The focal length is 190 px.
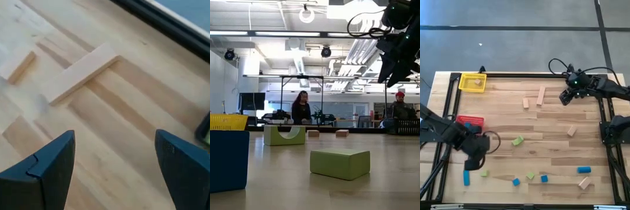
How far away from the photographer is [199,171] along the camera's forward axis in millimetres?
67

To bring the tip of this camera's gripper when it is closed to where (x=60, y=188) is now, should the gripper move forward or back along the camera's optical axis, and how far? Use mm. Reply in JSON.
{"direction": "back", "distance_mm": 30}

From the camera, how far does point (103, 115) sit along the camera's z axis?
0.883 ft

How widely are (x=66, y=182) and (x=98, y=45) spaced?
25.0 cm

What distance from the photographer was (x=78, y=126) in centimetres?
26.6

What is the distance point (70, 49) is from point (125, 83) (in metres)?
0.106

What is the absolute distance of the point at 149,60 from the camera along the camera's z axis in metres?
0.288

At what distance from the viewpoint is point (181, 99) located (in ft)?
0.883

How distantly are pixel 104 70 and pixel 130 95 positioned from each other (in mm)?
56

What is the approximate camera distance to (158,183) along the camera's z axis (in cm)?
24.1

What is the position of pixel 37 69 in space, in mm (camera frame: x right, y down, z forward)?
(-106, -56, 294)

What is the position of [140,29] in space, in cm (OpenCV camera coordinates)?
(5.6, -12.0, 30.3)

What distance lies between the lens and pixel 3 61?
302mm

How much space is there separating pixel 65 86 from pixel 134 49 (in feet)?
0.396

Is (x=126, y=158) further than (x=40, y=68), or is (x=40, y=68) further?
(x=40, y=68)

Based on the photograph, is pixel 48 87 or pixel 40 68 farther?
pixel 40 68

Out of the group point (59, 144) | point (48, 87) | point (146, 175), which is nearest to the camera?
point (59, 144)

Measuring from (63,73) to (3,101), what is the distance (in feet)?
0.339

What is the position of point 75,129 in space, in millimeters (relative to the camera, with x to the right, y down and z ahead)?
(-42, 34, 266)

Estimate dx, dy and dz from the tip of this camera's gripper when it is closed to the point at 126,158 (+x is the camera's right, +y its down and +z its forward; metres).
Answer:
(0.022, 0.052, 0.142)

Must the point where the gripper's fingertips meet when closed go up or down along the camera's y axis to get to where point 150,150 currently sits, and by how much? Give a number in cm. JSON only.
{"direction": "down", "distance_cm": 4.2}

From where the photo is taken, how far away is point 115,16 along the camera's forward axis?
313 mm

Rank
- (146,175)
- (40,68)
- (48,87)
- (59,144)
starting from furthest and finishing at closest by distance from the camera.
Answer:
(40,68) > (48,87) > (146,175) > (59,144)

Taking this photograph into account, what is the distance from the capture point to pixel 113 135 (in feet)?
0.854

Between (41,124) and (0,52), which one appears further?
(0,52)

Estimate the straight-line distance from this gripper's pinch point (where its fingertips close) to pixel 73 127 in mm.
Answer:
166

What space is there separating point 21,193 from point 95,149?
212 mm
